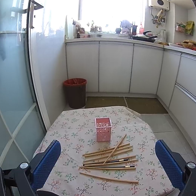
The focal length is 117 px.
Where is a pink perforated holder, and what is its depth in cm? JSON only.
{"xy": [103, 129], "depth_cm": 53.2}
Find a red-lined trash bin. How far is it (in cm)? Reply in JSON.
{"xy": [75, 92], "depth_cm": 119.1}
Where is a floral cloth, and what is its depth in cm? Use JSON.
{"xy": [70, 174], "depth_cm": 40.6}
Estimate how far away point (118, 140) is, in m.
0.590
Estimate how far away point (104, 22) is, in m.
1.513
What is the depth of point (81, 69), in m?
1.330
